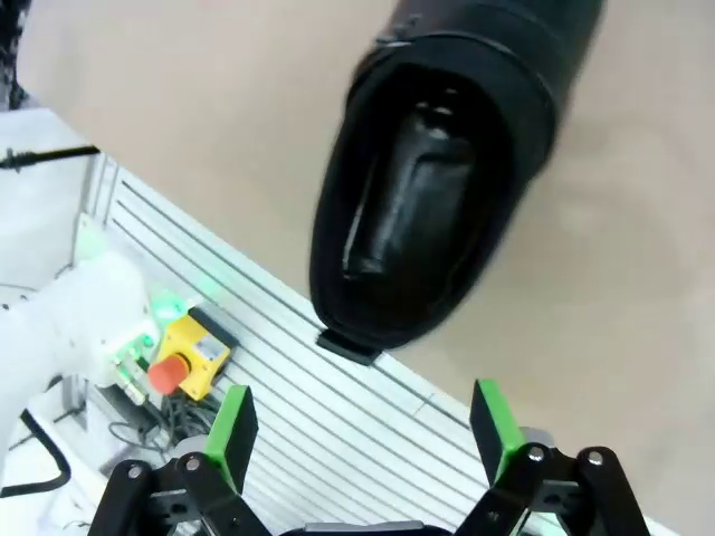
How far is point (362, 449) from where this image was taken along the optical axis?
47.2 cm

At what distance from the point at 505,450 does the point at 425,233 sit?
82 millimetres

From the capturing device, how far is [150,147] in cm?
26.4

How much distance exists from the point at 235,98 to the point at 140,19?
0.402ft

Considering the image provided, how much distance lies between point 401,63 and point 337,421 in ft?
1.41

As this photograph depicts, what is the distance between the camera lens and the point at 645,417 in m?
0.21

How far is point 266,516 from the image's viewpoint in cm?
59.7

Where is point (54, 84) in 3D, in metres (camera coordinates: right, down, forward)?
(-0.298, -0.186, 0.281)

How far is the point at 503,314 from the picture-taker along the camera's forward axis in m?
0.22

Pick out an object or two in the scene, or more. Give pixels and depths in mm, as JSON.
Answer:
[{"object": "shoe", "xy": [437, 169], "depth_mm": 142}]

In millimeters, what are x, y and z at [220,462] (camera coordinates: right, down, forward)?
(-38, 52, 99)

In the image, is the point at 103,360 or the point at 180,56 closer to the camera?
the point at 180,56

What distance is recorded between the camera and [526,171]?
0.373ft

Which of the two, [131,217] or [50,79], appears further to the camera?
[131,217]

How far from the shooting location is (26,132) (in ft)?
3.48

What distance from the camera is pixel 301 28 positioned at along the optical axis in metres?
0.20

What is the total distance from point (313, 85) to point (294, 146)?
1.50 inches

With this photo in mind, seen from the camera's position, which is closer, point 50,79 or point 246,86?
point 246,86
